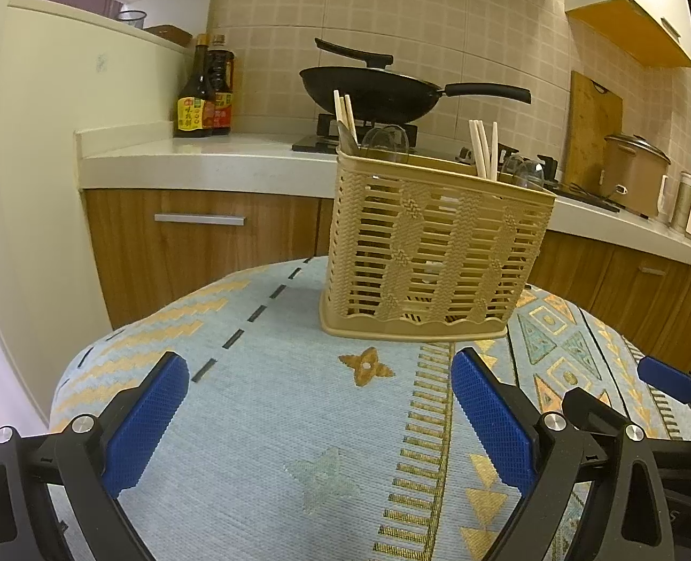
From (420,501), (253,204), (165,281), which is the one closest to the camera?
(420,501)

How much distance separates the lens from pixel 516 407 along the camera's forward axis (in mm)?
74

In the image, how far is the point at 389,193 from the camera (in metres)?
0.218

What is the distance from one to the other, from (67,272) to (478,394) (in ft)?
1.848

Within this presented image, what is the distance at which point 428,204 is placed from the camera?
22.3 cm

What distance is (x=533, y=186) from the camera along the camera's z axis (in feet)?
0.845

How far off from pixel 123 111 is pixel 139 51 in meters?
0.141

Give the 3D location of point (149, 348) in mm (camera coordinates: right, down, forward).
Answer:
(-151, 55, 219)

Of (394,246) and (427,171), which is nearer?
(427,171)

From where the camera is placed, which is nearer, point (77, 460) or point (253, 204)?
point (77, 460)

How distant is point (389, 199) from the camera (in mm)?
220

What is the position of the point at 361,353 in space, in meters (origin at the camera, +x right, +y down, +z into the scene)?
(0.013, 0.058, 0.258)

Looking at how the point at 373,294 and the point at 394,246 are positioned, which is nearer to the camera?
the point at 394,246

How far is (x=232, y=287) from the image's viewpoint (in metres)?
0.313

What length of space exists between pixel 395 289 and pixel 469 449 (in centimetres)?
13.3

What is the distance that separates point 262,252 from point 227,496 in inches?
14.61

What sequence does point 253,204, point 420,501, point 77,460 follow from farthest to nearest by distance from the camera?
point 253,204
point 420,501
point 77,460

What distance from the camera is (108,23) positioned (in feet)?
1.040

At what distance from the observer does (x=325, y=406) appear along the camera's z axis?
20.6 cm

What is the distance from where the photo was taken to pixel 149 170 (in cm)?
39.0

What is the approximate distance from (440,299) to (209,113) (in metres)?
0.714

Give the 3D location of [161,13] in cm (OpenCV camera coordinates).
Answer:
(-56.8, -84.9, 65.5)

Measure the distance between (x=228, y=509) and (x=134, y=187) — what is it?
17.85 inches
